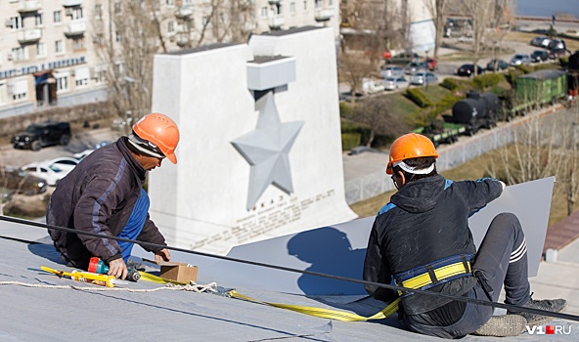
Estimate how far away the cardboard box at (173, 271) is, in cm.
465.2
